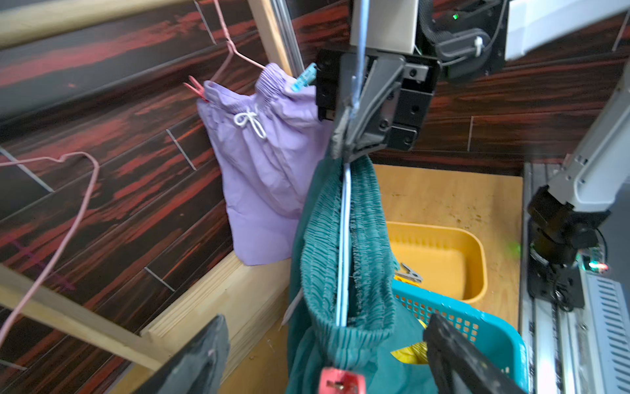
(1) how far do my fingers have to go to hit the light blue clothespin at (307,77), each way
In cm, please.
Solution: Move 2.5 cm left, 9.2 cm up and 34.0 cm forward.
